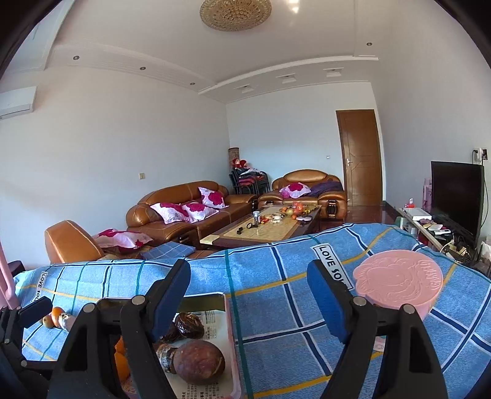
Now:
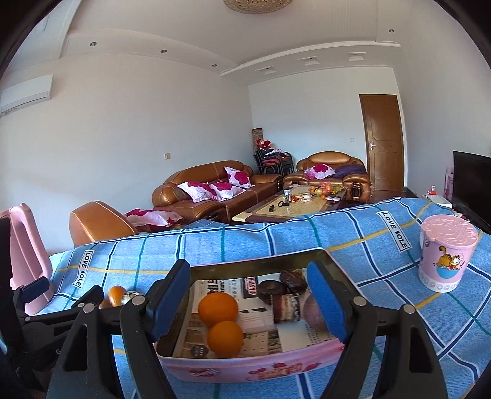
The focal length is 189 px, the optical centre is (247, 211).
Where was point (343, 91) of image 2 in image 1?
[320, 108]
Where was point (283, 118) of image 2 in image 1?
[260, 137]
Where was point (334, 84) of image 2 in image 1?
[311, 101]
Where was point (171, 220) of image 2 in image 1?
[139, 242]
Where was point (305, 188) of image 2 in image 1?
[277, 209]
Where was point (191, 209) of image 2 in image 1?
[162, 231]
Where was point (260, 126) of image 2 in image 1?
[236, 145]
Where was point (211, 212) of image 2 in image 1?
[182, 234]
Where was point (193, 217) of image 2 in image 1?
[163, 239]
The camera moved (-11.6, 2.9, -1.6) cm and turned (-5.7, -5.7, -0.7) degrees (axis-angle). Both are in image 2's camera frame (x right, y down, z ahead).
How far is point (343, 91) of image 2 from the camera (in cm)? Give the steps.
Match in image 1: (320, 108)
Lens distortion: too large to triangulate
Depth ≈ 306.5 cm
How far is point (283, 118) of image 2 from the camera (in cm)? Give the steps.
Match in image 1: (260, 137)
Lens distortion: too large to triangulate
Depth ≈ 393.7 cm
